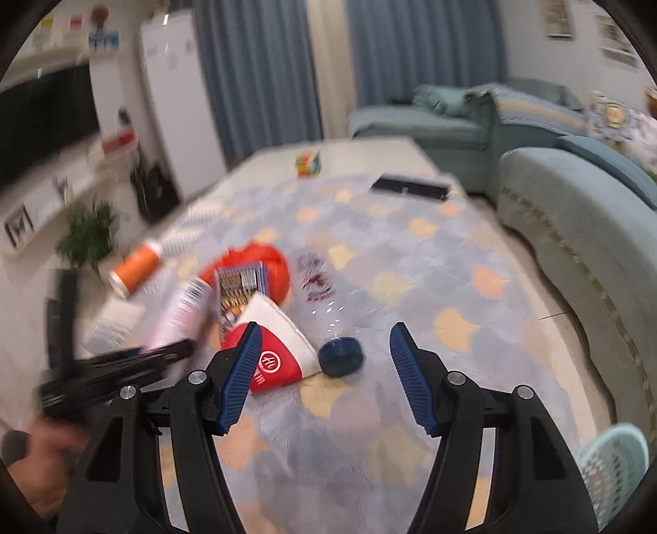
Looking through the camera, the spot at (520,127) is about 74.6 cm away.
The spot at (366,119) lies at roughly 117.3 cm from the camera.
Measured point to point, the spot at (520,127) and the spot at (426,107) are 69.5 cm apart.
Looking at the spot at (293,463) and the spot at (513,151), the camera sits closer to the spot at (293,463).
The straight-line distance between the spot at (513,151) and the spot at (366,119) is 76.3 cm.
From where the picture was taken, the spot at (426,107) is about 127.5 cm away.
